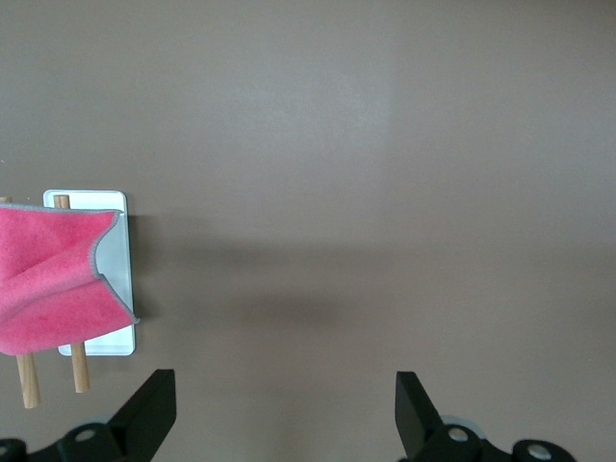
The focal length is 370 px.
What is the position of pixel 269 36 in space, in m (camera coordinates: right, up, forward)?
(-0.054, 0.258, 0.481)

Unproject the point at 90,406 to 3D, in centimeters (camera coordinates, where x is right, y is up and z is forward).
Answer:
(-33.5, -26.1, 56.2)

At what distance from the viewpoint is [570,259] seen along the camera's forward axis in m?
0.557

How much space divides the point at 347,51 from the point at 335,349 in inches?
16.64

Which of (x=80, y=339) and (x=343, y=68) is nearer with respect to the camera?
(x=80, y=339)

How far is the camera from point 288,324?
55.4 cm

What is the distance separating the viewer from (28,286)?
383mm

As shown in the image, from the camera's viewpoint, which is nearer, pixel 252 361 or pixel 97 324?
pixel 97 324

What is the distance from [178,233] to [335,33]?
342mm

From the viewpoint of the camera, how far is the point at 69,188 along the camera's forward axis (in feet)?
1.649

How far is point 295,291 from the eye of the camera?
545 mm

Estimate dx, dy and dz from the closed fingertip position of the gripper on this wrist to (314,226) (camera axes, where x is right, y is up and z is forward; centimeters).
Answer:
(1.5, 7.4, 36.5)

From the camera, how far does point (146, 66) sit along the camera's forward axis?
48.0 centimetres

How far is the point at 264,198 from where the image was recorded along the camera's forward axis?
0.518 metres

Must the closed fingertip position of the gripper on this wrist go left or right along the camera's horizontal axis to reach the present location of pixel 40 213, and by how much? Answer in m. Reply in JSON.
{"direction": "left", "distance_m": 0.276}

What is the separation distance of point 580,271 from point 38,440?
86.6 cm

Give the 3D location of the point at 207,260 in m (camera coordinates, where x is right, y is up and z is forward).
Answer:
(-0.147, -0.036, 0.530)

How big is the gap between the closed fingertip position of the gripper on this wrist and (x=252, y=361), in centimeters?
42.4

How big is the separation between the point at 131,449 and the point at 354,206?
0.442 m

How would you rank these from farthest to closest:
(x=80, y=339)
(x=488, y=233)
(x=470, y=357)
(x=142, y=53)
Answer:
1. (x=470, y=357)
2. (x=488, y=233)
3. (x=142, y=53)
4. (x=80, y=339)

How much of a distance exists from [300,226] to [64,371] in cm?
41.2

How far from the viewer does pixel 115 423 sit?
11.5 centimetres

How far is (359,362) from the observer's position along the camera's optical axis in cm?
57.0

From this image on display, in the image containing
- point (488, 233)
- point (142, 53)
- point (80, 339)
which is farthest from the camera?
point (488, 233)

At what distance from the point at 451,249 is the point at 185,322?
40.5 centimetres

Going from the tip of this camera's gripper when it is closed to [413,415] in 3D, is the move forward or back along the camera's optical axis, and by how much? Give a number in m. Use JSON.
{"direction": "back", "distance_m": 0.045}

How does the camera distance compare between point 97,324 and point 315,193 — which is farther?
point 315,193
